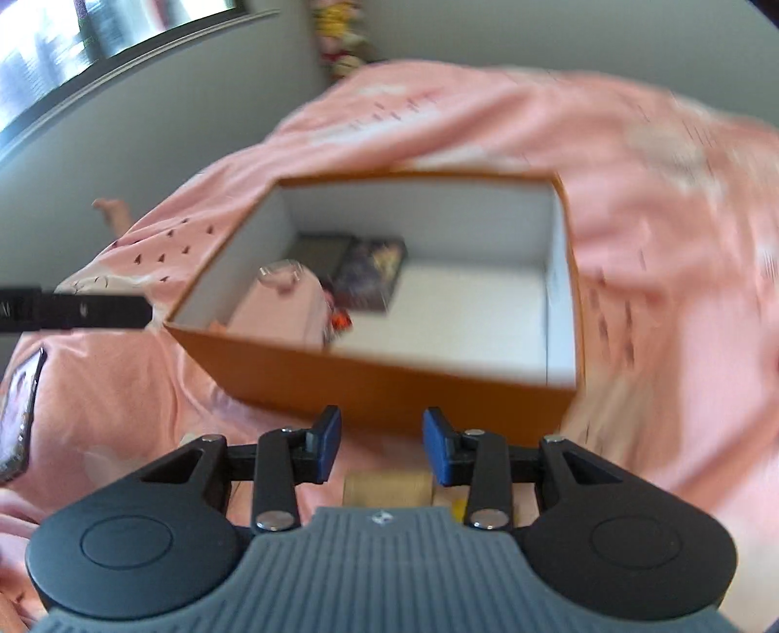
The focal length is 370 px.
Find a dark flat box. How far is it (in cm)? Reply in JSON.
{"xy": [319, 248], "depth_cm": 40.7}
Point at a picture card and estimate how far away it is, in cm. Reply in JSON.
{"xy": [375, 277], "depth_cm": 37.5}
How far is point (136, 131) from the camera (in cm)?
102.5
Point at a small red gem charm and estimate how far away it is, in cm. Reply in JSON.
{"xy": [340, 321], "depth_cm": 36.8}
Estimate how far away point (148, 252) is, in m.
0.46
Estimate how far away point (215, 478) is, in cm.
7.2
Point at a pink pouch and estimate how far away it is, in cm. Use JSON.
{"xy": [287, 306], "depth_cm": 32.8}
